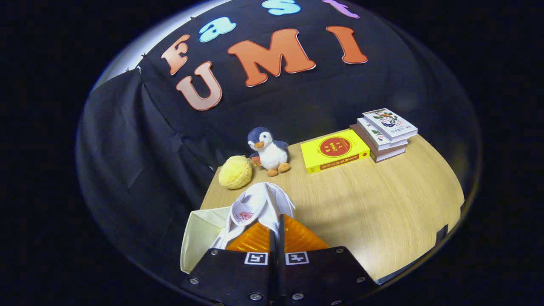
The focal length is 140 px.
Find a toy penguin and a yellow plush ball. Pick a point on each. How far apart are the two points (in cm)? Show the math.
Toy penguin: pixel (273, 153), depth ≈ 55.0 cm
Yellow plush ball: pixel (236, 170), depth ≈ 54.9 cm
Difference across the image ≈ 16.7 cm
Depth difference = 55.0 - 54.9 = 0.1 cm
Distance = √(difference across the image² + depth difference²) = √(16.7² + 0.1²) = 16.7 cm
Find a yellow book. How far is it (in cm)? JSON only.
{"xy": [331, 151], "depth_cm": 51.0}
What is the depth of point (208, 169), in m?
1.041
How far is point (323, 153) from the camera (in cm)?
51.8
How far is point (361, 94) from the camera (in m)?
0.541
